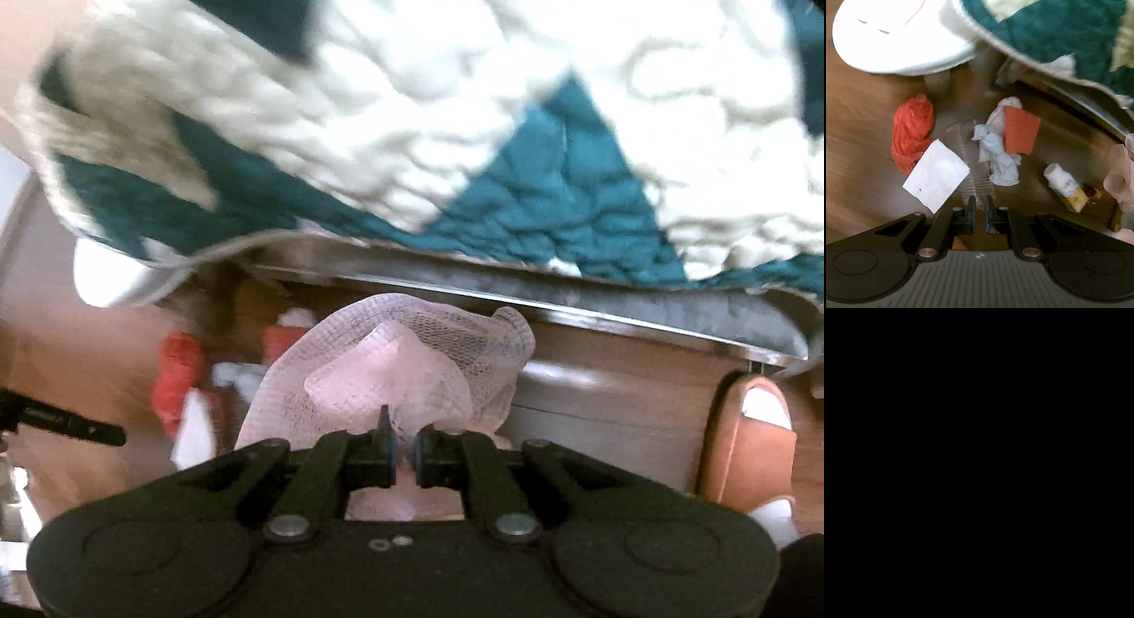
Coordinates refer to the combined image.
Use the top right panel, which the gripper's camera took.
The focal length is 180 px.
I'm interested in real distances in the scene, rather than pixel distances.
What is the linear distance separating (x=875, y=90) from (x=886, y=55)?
0.198 meters

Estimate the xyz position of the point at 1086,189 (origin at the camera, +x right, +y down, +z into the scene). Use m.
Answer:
(0.294, 0.097, 0.422)

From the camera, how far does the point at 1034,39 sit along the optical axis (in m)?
0.126

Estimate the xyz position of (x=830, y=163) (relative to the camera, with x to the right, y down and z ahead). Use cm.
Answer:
(-35.2, 2.1, 30.5)

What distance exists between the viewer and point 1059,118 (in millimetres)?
394

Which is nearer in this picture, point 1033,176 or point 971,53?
point 971,53

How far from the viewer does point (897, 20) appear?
15.7 cm

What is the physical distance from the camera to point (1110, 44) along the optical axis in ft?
0.336

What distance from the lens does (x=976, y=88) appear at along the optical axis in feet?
1.175

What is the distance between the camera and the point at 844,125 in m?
0.309

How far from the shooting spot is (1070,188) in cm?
35.0

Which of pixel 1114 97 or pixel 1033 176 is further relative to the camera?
pixel 1033 176

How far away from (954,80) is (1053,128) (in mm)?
251

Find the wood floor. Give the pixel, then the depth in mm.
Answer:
[839,132], 308 mm

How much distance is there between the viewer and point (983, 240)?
0.368m

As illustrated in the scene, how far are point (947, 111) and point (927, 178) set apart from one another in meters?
0.140

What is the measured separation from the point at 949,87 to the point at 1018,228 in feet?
1.088

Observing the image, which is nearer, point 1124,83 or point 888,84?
point 1124,83
